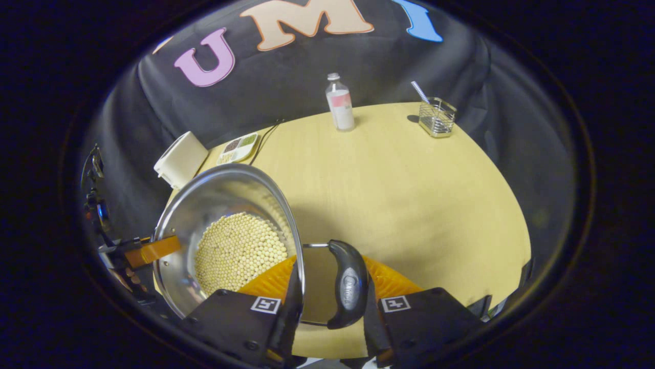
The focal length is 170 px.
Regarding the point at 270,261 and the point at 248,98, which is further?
the point at 248,98

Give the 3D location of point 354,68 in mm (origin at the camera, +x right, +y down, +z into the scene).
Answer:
(89, -460, 408)

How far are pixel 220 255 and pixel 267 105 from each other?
1.922 feet

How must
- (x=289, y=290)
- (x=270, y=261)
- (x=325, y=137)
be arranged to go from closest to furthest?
(x=289, y=290)
(x=270, y=261)
(x=325, y=137)

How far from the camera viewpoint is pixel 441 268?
0.194 m

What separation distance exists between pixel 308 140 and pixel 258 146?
0.575ft

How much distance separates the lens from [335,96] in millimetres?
360

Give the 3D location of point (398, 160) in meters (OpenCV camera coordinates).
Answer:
(0.163, -0.075, 0.354)

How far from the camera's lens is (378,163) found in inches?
14.17

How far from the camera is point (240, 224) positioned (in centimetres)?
20.6

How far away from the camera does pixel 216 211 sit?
0.213 metres

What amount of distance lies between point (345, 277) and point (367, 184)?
256mm

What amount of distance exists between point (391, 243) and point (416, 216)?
75 mm

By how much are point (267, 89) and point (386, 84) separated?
43.3cm

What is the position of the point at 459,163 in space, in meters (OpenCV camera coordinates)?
(0.325, -0.071, 0.308)

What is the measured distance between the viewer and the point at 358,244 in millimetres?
261

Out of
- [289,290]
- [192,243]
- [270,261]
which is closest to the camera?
[289,290]

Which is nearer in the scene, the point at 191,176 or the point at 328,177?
the point at 328,177

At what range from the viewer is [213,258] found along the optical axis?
178 millimetres

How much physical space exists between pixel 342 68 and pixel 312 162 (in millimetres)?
391

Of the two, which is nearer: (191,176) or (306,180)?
(306,180)

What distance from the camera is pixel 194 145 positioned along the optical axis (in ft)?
1.577

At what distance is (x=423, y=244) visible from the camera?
230 mm
